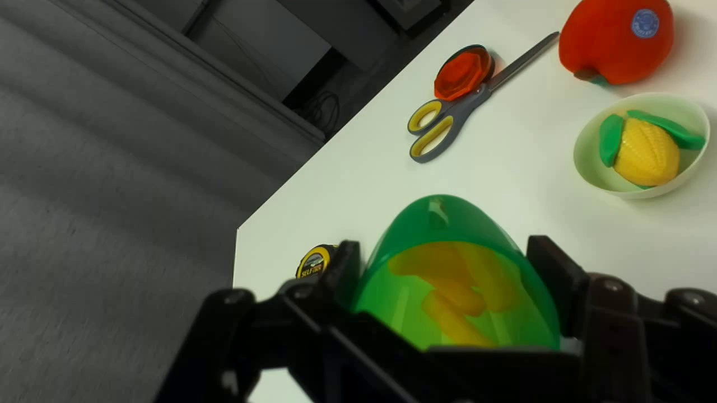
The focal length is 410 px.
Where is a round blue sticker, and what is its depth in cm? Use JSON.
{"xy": [646, 24], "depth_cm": 30.2}
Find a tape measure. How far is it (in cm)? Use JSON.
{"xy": [313, 263], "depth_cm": 47.5}
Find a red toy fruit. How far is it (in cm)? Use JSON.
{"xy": [610, 45], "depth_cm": 31.2}
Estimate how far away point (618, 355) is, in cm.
8.1
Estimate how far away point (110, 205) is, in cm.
118.7
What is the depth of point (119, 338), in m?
0.983
